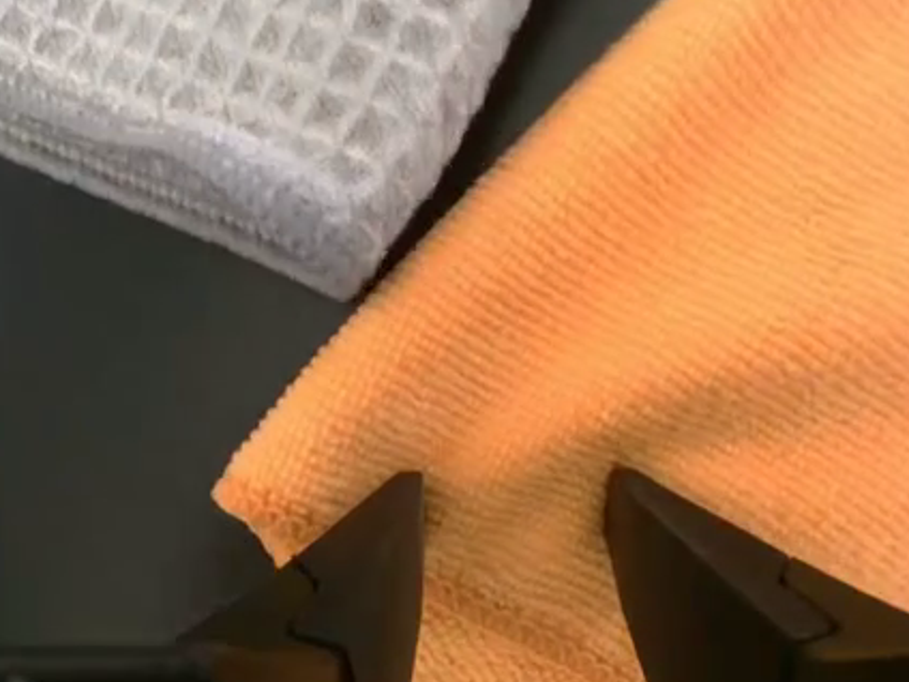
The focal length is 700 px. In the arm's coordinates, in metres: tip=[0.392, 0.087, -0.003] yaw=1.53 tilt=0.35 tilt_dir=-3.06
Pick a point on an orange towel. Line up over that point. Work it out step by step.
Orange towel: pixel (772, 292)
Where the gripper would land: (519, 506)
Offset right in the picture ~ 0.039 m
Offset up in the picture ~ 0.034 m
Picture right, in the arm's axes = (cos(yaw), sin(yaw)) = (cos(1.53), sin(1.53)) = (0.041, 0.999)
Picture up, in the arm's axes = (-sin(yaw), cos(yaw)) = (-0.999, 0.041)
Move = offset right * picture right + offset up * picture up = 0.039 * (0.041, 0.999) + 0.034 * (-0.999, 0.041) = (-0.032, 0.040) m
New position = tip + move = (0.392, 0.087) + (-0.032, 0.040) = (0.360, 0.127) m
Distance to move = sqrt((-0.032)**2 + 0.040**2) = 0.051 m
Lined up before moving (within 0.02 m)? 0.051 >= 0.02, so no
